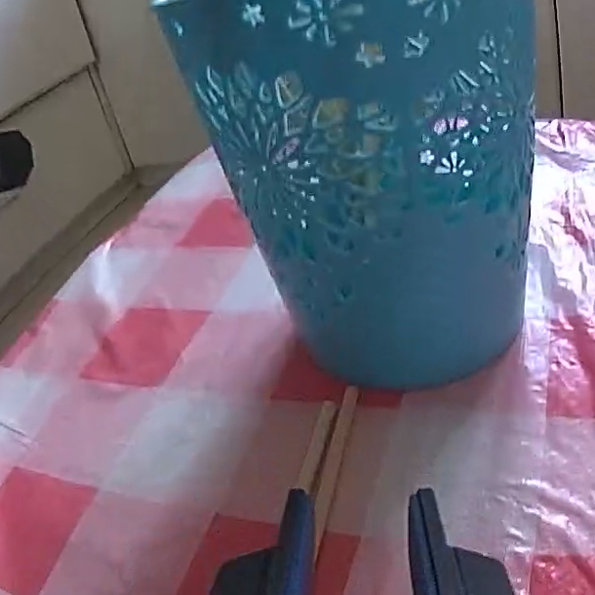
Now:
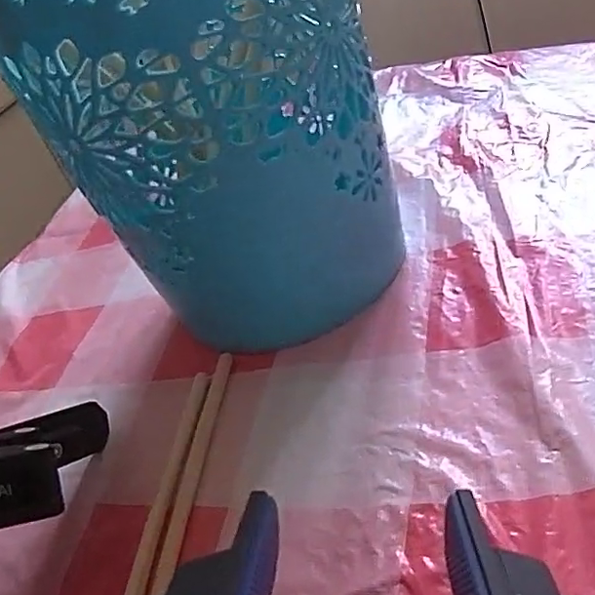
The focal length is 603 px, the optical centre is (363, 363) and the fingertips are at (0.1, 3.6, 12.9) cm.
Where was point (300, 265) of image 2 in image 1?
[447, 320]
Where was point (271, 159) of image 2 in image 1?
[451, 223]
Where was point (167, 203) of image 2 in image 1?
[346, 245]
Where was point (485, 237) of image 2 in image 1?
out of view
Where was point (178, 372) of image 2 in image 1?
[299, 395]
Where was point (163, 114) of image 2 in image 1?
[369, 165]
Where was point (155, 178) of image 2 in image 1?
[341, 220]
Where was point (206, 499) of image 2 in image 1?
[337, 526]
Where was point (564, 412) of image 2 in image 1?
out of view
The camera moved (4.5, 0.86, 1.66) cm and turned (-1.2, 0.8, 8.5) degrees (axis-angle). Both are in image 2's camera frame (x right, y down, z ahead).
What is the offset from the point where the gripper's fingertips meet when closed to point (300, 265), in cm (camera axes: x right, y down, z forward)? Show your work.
Same point in image 1: (447, 320)
Lens distortion: small
With the camera's turn undone = (447, 320) rotated by (1.2, -0.8, -8.5) degrees = (430, 296)
Shift in x = 430 - 300 = 130 px
Pixels from centre = 430 - 363 = 67 px
Depth = (focal length * move right - pixels from centre * move ahead) / shift = (603 * 4.5 - 67 * 1.66) / 130 = (2713.5 - 111.22) / 130 = 2602.28 / 130 = 20.0 cm
Right of the camera = (x - centre x) * depth / focal length = (300 - 363) * 20.0 / 603 = -2.1 cm
Down from the camera = (y - centre y) * depth / focal length = (265 - 363) * 20.0 / 603 = -3.3 cm
Offset = (right, down, depth) - fingertips = (-2.1, -3.3, 20.0) - (0.1, 3.6, 12.9) = (-2.2, -6.9, 7.1) cm
Between the fingers? no
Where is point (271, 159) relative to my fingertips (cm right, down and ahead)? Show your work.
Same point in image 1: (451, 223)
Lens distortion: small
With the camera's turn undone = (451, 223) rotated by (1.2, -0.8, -8.5) degrees = (420, 199)
Shift in x = 420 - 271 = 149 px
Pixels from centre = 420 - 363 = 57 px
Depth = (focal length * move right - pixels from centre * move ahead) / shift = (603 * 4.5 - 57 * 1.66) / 149 = (2713.5 - 94.62) / 149 = 2618.88 / 149 = 17.6 cm
Right of the camera: about -2.8 cm
Down from the camera: about -6.3 cm
Offset = (right, down, depth) - fingertips = (-2.8, -6.3, 17.6) - (0.1, 3.6, 12.9) = (-2.9, -9.9, 4.7) cm
Between the fingers? no
